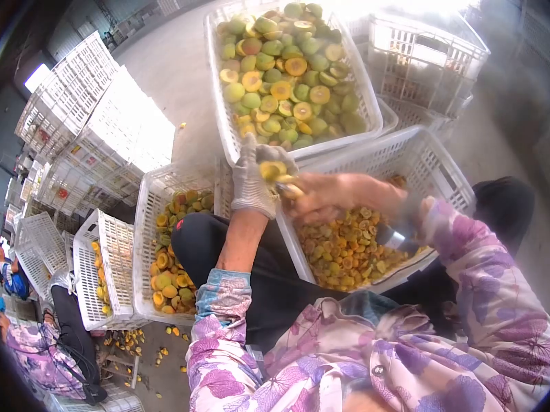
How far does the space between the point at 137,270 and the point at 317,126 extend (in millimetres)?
701

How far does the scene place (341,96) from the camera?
1.461 ft

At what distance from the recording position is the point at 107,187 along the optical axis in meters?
0.876

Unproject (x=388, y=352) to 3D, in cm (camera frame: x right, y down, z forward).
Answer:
(12.3, 16.7, 16.8)

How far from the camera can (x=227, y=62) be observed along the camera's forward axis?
45.3 centimetres

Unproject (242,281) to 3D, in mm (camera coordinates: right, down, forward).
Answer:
(-51, 116, 308)

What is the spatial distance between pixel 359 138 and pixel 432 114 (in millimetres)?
353

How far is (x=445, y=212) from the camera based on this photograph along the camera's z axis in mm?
236

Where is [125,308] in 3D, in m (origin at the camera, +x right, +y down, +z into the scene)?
(-0.576, 0.394, 0.584)

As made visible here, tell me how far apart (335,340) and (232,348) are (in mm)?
160

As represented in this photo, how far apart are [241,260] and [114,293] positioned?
0.662 metres

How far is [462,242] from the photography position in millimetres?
209

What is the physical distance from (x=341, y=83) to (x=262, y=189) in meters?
0.346

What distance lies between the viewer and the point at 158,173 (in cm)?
68.3

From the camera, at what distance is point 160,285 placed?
23.72 inches

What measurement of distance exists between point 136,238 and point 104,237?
0.819 ft

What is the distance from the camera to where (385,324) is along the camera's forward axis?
0.267 meters

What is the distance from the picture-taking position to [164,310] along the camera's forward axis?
22.87 inches
